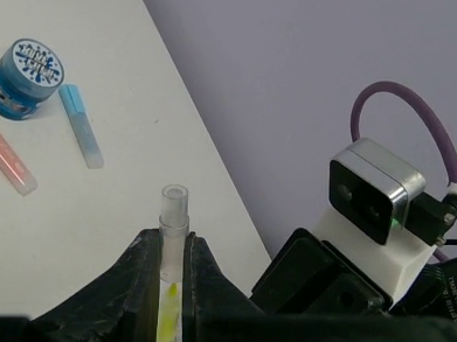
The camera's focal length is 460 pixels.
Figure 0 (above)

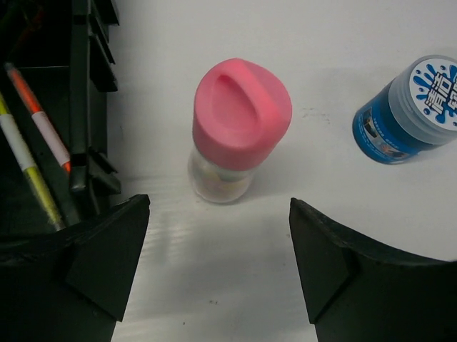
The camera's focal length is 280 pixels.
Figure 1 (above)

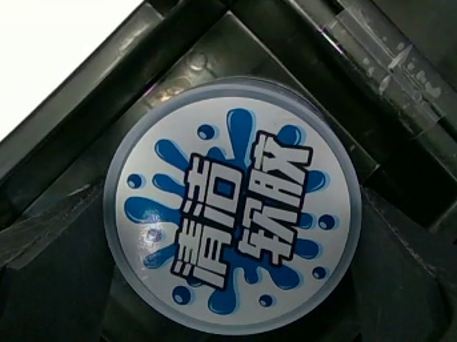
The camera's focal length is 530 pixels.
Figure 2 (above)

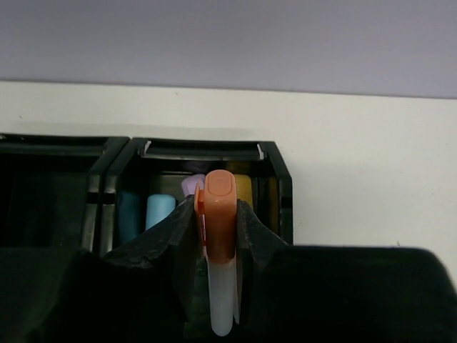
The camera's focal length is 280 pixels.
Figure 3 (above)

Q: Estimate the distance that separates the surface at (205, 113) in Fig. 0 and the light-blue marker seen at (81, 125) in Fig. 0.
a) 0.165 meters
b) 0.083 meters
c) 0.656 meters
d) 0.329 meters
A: d)
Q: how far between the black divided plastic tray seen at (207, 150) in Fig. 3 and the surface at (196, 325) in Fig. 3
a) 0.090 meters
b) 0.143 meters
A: b)
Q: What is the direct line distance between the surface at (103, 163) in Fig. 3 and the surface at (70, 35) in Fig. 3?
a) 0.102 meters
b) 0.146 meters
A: a)
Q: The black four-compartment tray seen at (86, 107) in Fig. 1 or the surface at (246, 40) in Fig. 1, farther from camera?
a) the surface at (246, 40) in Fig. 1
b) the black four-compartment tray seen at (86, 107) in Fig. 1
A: a)
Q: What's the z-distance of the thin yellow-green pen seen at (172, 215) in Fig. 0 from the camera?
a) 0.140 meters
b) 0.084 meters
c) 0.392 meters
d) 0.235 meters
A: a)
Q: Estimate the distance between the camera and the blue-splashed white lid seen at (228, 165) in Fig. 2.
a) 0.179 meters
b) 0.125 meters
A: b)
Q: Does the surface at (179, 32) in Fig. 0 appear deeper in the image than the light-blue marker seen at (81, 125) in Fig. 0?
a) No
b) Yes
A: b)
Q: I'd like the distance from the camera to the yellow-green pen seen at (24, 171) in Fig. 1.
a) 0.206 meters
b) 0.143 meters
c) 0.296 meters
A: a)
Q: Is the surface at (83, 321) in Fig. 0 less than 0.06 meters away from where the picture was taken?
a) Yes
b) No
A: b)
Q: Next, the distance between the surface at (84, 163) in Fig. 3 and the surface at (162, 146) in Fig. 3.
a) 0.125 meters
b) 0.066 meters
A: b)
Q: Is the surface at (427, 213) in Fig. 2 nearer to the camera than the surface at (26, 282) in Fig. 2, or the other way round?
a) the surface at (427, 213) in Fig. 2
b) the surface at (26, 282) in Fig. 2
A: b)
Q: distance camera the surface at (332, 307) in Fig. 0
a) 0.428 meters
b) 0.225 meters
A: b)
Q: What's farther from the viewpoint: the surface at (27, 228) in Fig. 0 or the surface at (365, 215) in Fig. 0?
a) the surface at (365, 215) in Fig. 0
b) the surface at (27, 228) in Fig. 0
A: b)
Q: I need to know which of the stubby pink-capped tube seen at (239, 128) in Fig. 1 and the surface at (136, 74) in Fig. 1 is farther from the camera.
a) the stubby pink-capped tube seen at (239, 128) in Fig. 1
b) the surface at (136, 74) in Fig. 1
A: b)
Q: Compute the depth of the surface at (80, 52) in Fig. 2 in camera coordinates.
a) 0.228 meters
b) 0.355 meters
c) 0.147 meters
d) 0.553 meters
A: a)
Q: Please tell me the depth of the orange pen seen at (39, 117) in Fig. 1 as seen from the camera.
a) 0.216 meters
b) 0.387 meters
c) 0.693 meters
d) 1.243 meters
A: a)
